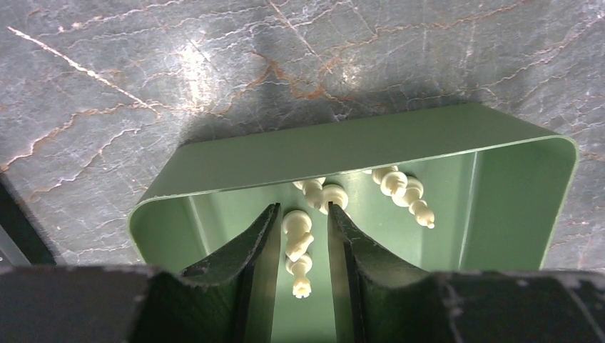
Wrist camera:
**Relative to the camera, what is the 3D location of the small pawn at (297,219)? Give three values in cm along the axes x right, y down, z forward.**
(-0.6, 2.8, 18.5)

